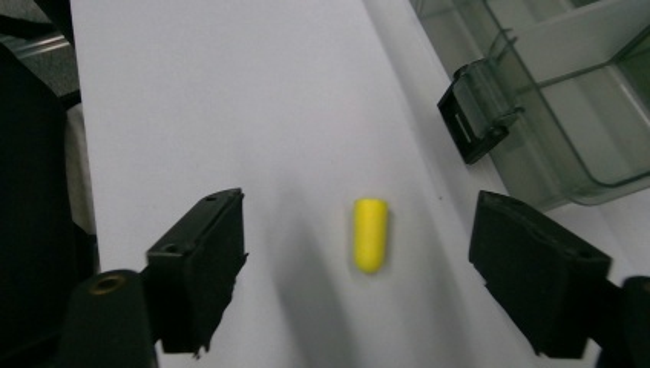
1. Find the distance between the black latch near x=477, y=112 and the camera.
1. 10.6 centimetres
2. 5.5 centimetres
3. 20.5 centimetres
1.
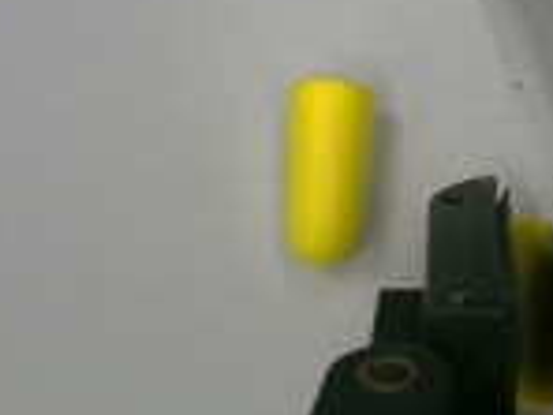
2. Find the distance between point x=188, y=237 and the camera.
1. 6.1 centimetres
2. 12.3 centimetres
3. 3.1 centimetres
2.
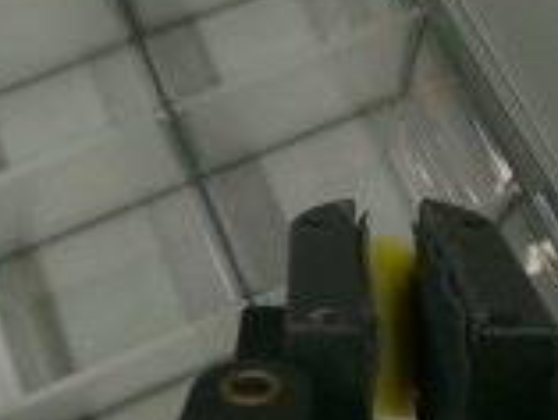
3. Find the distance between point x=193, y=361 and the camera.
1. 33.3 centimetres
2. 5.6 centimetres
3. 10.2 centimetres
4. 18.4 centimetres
4.
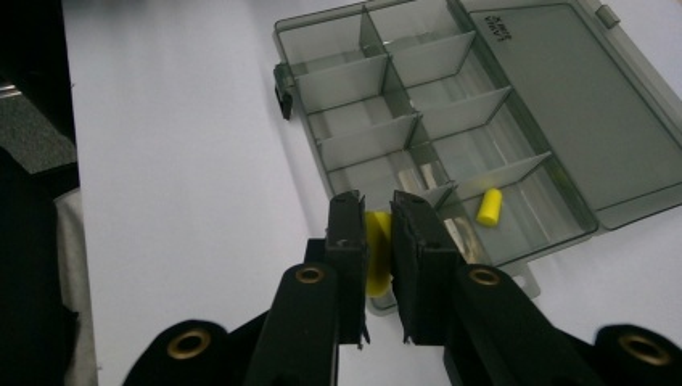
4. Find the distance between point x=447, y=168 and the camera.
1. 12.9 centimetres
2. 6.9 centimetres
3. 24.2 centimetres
3.
